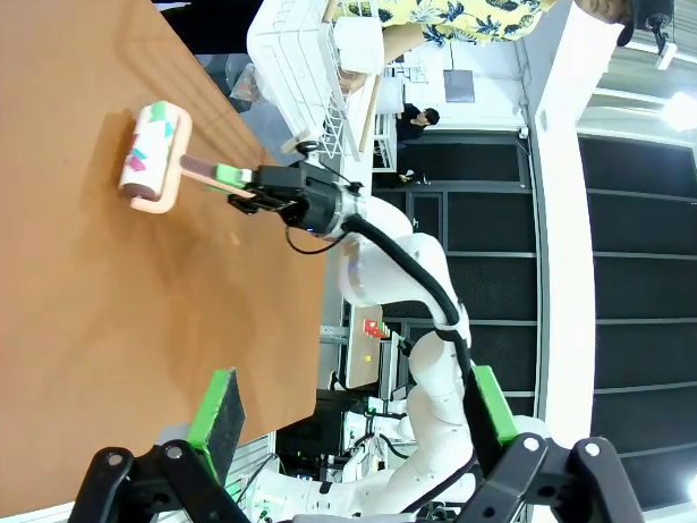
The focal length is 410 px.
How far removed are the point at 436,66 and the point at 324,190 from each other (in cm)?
307.5

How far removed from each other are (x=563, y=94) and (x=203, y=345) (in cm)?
330.7

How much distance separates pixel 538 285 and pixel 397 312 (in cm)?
119.4

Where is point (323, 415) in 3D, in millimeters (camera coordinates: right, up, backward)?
(-98, -607, -1542)

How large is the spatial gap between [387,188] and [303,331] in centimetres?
270.6

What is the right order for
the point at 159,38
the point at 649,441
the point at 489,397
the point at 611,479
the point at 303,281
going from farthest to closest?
the point at 649,441, the point at 303,281, the point at 159,38, the point at 489,397, the point at 611,479

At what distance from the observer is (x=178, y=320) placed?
1.759 ft

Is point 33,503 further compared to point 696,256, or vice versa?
point 696,256

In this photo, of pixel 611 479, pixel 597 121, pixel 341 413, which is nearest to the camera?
pixel 611 479

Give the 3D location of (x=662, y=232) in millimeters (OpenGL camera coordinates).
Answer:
(2751, 262, -2854)

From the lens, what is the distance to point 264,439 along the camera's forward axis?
897 millimetres

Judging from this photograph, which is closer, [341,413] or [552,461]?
[552,461]

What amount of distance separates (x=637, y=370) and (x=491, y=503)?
11.510 feet

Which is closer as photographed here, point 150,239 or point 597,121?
point 150,239

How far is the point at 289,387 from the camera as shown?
0.98 metres

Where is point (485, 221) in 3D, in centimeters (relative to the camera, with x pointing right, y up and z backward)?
(116.8, 33.9, -336.1)

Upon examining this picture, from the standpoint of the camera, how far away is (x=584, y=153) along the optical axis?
10.494 feet

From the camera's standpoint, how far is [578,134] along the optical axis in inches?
128.07

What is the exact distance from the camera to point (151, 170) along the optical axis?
0.39 metres

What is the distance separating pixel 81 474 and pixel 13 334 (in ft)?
0.56

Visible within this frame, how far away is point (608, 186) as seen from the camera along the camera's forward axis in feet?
10.07

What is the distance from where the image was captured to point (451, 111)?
3.54m

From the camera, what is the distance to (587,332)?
2.78m
